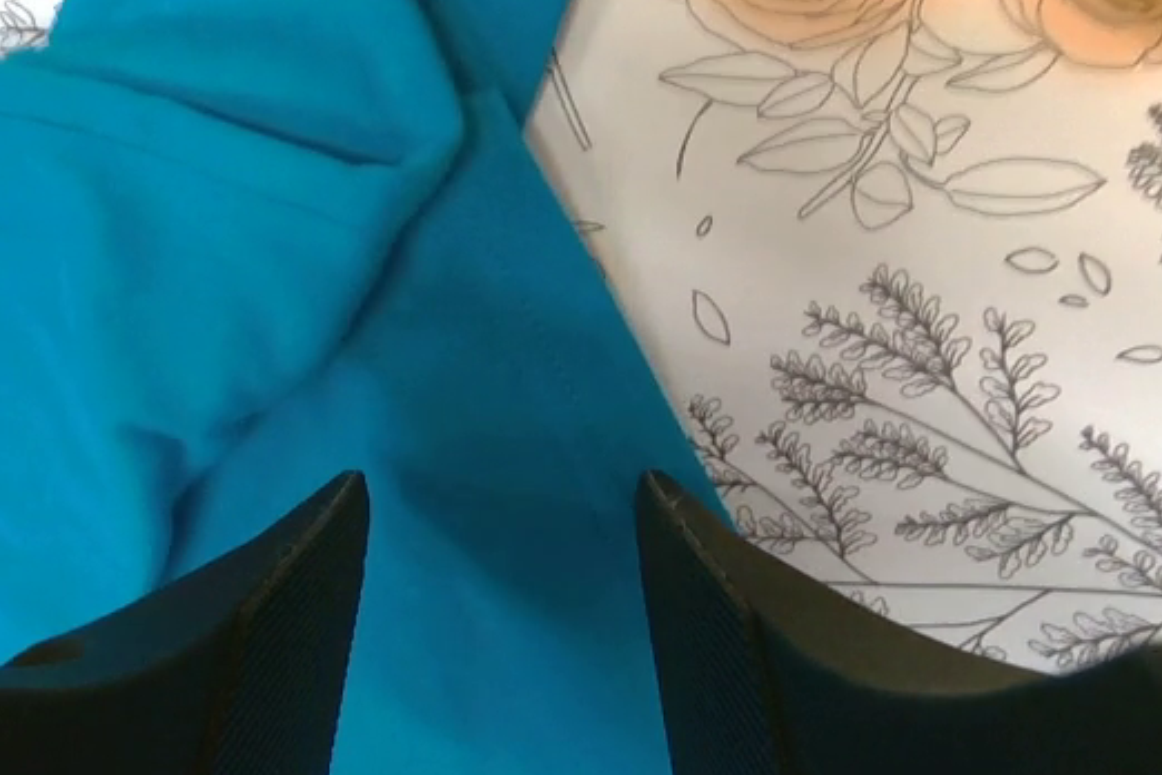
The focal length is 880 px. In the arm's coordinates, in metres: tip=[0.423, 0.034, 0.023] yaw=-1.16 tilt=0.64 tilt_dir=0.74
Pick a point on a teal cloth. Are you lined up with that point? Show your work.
Teal cloth: pixel (188, 261)
Spot straight below the gripper: (507, 478)
Offset right in the picture ≈ -0.053 m
Offset up in the picture ≈ 0.037 m
Picture right, in the arm's axes = (cos(yaw), sin(yaw)) = (cos(-1.16), sin(-1.16)) = (0.399, -0.917)
Picture up, in the arm's axes = (-sin(yaw), cos(yaw)) = (0.917, 0.399)
Move = offset right × picture right + offset up × picture up = -0.053 × (0.399, -0.917) + 0.037 × (0.917, 0.399) = (0.013, 0.063) m
Target = tip + move = (0.423, 0.034) + (0.013, 0.063) = (0.436, 0.097) m
Length of the move = √(0.013² + 0.063²) = 0.064 m
Lined up (within 0.02 m)? 0.064 ≥ 0.02, so no
